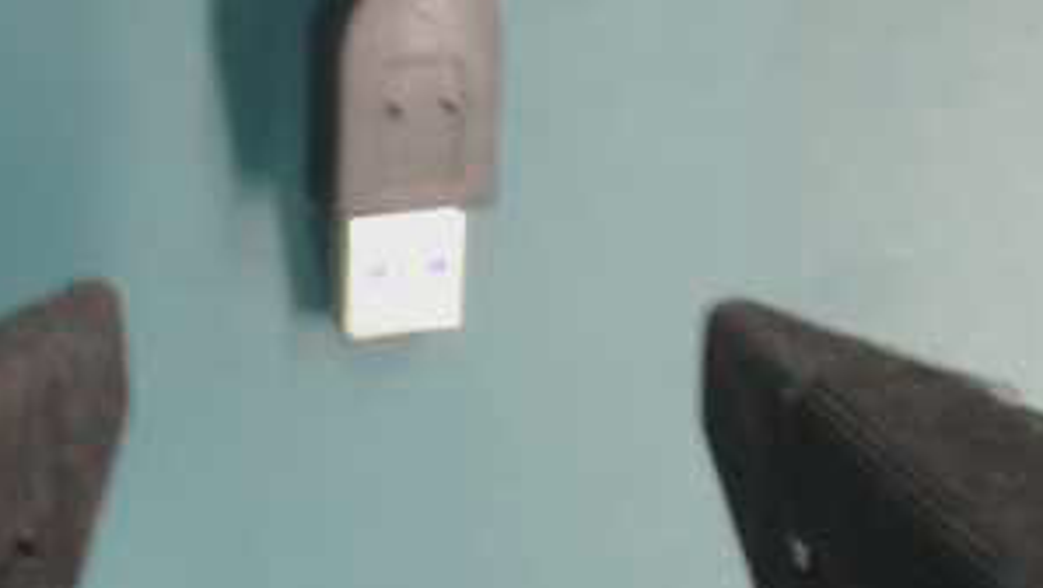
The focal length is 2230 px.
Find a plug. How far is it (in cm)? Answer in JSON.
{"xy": [421, 47], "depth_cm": 19.8}
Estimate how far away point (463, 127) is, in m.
0.20
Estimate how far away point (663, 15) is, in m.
0.22
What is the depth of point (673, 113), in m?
0.22
